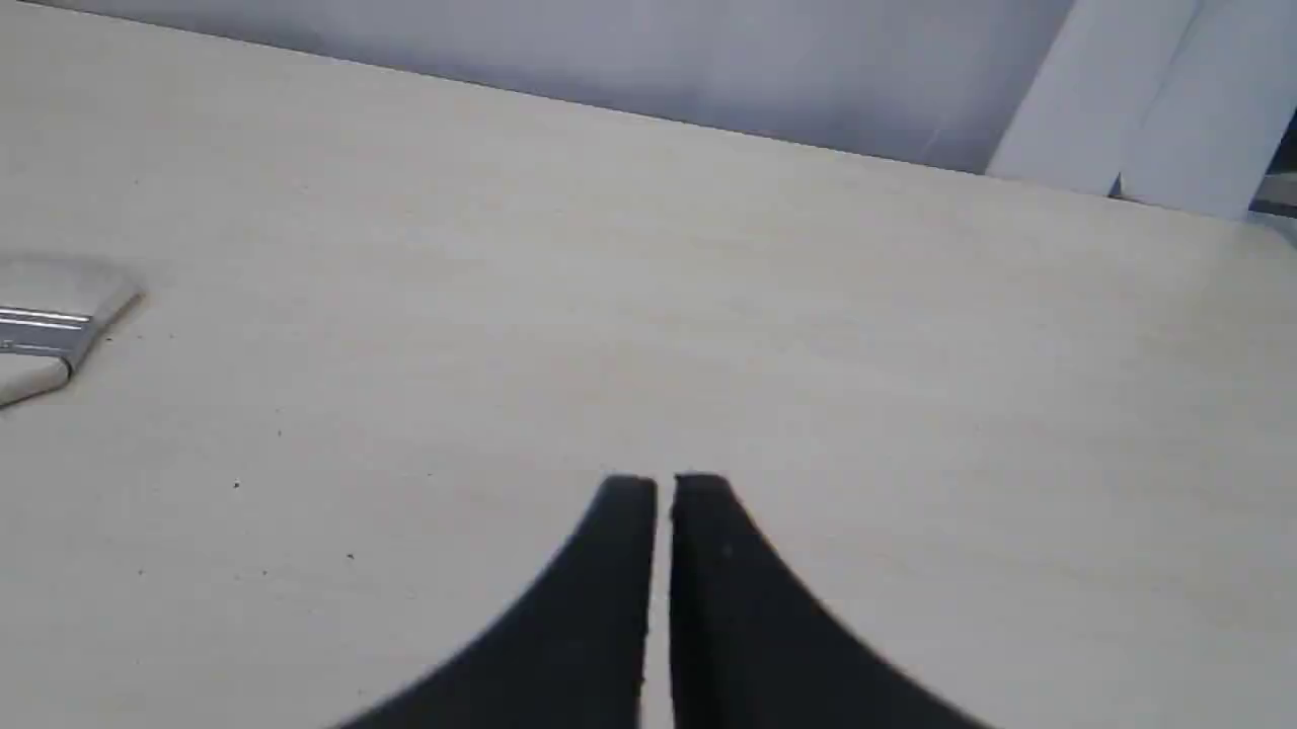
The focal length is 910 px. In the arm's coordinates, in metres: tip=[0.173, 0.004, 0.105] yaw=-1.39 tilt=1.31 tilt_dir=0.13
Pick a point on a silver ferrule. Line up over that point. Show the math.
Silver ferrule: pixel (37, 332)
Where the gripper would land: below the image
Gap right in the image ≈ -0.224 m
Gap up in the image ≈ 0.216 m
Image right, in the arm's axes = (cos(yaw), sin(yaw)) = (cos(-1.39), sin(-1.39)) = (0.180, -0.984)
Image up, in the arm's axes = (-sin(yaw), cos(yaw)) = (0.984, 0.180)
Move = gap right * image right + gap up * image up = -0.224 * (0.180, -0.984) + 0.216 * (0.984, 0.180) = (0.172, 0.259) m
Goal = tip + move = (0.173, 0.004) + (0.172, 0.259) = (0.345, 0.263) m
Distance to move = sqrt(0.172^2 + 0.259^2) = 0.311 m
Lined up before the move (within 0.02 m)? 0.311 >= 0.02, so no
